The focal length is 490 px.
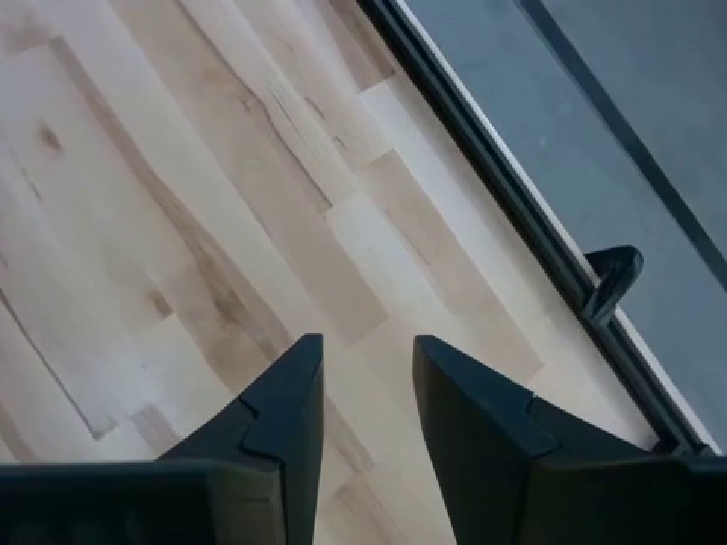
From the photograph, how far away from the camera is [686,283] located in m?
1.553

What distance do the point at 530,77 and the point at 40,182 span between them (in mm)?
1511

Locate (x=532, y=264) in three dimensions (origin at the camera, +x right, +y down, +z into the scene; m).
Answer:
(0.146, -0.007, 0.438)

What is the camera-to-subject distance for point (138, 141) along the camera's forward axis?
1.183 ft

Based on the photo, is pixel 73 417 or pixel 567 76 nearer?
pixel 73 417

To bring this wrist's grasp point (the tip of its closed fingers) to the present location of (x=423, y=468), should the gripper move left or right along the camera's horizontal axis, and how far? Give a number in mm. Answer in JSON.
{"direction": "right", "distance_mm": 41}

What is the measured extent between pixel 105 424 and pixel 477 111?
0.383 m

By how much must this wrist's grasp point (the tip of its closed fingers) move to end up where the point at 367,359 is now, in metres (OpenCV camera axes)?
(-0.002, 0.049, 0.272)

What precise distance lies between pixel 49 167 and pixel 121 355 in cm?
14.5

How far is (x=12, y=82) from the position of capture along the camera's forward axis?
342mm

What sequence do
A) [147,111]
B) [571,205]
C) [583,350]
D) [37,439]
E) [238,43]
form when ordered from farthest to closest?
[571,205]
[583,350]
[238,43]
[147,111]
[37,439]

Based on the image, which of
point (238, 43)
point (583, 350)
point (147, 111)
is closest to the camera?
point (147, 111)

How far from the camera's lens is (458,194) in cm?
43.0

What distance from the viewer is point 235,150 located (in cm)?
38.1

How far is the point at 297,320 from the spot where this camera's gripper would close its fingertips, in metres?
0.269

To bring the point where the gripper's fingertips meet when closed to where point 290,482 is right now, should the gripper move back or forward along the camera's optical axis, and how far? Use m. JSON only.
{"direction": "back", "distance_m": 0.052}

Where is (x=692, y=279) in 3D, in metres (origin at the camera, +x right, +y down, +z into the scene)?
(1.005, 0.021, 1.562)

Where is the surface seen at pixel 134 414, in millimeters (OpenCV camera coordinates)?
(-157, 97, 328)

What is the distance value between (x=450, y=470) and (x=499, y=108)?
60.68 inches

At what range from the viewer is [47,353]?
1.045ft

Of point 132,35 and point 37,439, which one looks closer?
point 37,439

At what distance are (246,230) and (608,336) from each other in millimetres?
312

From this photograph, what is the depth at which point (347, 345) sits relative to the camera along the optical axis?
1.246ft

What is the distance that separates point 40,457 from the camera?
0.307 metres

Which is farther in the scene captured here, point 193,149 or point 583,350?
point 583,350

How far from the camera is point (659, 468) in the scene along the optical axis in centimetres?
4.4

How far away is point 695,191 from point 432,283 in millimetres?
1602
